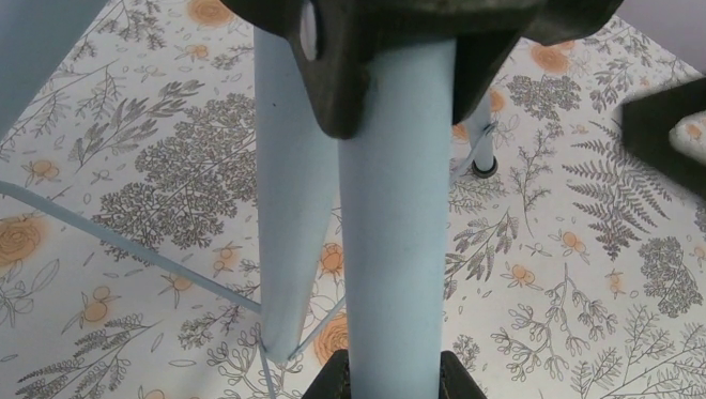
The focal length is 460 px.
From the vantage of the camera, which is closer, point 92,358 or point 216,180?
point 92,358

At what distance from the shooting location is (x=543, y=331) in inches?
12.00

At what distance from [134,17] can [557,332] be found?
1.332 feet

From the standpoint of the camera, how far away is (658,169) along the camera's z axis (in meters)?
0.11

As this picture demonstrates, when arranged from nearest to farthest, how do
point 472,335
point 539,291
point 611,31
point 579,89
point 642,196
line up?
point 472,335 < point 539,291 < point 642,196 < point 579,89 < point 611,31

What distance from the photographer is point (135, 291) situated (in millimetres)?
277

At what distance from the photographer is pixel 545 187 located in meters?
0.37

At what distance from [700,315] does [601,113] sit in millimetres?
199

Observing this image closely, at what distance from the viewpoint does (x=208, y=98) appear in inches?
14.13

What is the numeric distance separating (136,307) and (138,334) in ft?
0.05

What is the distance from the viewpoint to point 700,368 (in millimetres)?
308

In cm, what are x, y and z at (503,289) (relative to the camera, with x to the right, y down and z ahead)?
(10.5, 6.3, 31.6)

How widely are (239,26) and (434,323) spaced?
394 mm

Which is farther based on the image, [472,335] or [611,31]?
[611,31]

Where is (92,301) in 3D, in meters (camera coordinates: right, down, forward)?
(-0.147, 0.058, 0.271)

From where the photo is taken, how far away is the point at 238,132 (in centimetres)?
34.8

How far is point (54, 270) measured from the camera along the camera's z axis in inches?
10.87

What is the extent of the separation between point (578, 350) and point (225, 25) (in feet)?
1.23

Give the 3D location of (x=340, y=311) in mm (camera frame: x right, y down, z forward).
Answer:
(-7, 70, 290)

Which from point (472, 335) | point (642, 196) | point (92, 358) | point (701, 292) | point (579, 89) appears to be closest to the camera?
point (92, 358)

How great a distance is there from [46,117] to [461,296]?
12.08 inches

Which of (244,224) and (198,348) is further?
(244,224)

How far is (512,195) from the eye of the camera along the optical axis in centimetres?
36.0
